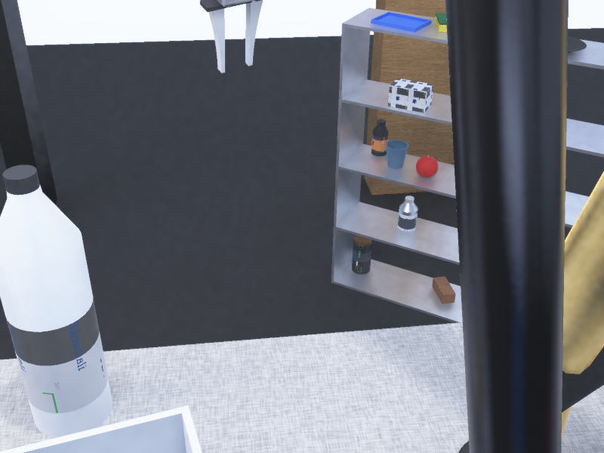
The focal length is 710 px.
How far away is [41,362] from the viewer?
0.727 metres

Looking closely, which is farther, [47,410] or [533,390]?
[47,410]

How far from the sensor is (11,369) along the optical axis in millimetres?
878

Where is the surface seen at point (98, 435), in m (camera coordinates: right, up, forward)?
(-0.201, -0.206, 0.699)

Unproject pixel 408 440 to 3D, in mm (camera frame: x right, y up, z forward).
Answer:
(119, -239, 790)

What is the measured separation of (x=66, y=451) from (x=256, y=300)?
183.4 centimetres

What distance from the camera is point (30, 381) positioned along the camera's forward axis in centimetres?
74.9

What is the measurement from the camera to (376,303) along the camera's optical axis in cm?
251.6

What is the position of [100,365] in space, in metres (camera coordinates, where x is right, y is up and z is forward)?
(-0.222, -0.153, 0.780)

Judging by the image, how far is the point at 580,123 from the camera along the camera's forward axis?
2.092m

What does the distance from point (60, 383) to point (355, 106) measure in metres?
1.762

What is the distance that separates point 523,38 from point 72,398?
61.7 cm

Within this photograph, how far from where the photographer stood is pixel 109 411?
0.819 m

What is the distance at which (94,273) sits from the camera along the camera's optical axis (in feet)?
8.700

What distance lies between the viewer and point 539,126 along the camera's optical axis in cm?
34.8

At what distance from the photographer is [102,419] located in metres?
0.805

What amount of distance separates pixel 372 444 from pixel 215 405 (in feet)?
0.619

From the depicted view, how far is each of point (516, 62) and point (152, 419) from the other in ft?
1.744

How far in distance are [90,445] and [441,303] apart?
1940 millimetres

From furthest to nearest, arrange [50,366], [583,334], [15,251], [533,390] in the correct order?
[50,366], [15,251], [583,334], [533,390]

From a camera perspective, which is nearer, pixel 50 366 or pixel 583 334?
pixel 583 334

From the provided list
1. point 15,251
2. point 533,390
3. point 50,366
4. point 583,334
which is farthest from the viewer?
point 50,366
